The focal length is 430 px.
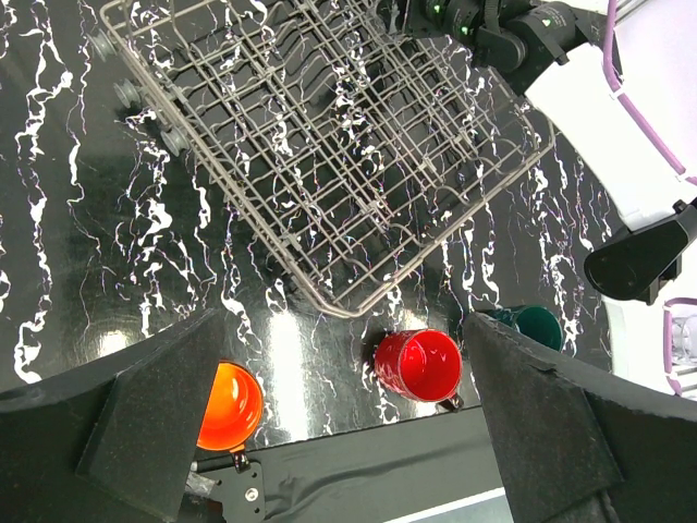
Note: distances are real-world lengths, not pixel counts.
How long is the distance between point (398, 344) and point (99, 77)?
491 millimetres

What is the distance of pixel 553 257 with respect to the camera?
71.3 centimetres

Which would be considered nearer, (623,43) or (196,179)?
(196,179)

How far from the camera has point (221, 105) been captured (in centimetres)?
56.0

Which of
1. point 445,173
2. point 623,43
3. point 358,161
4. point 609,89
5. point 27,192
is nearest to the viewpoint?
point 609,89

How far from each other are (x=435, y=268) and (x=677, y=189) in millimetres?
310

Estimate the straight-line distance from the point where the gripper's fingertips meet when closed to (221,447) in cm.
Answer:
34.2

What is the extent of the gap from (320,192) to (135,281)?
0.849ft

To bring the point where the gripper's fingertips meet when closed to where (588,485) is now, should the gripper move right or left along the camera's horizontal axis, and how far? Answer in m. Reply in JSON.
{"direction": "right", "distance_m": 0.045}

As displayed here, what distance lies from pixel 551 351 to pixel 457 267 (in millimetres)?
551

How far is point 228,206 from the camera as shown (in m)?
0.543

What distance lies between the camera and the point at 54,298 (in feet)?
1.524

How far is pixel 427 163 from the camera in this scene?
64.5 centimetres

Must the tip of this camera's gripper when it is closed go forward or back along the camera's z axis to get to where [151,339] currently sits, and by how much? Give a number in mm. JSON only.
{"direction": "back", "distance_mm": 39}

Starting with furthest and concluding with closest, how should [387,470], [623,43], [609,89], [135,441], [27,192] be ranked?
[623,43]
[387,470]
[27,192]
[609,89]
[135,441]

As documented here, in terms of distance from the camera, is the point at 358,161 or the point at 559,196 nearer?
the point at 358,161

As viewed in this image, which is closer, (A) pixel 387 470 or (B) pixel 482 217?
(A) pixel 387 470

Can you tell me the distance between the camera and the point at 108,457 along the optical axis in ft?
0.257

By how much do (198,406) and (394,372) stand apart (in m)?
0.409

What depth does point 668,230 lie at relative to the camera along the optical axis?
39.8cm

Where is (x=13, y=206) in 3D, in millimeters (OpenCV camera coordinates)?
(-372, -65, 464)

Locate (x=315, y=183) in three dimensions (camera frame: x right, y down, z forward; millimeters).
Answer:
(-48, -113, 587)

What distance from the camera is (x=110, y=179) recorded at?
0.501m

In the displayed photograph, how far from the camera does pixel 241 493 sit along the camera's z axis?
494 millimetres

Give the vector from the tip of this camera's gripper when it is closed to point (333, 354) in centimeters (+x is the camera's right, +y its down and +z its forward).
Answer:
(-2.0, 9.9, 41.3)

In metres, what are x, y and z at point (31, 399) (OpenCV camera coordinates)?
(-0.051, 0.022, 0.067)

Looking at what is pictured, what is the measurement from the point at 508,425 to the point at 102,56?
20.46 inches
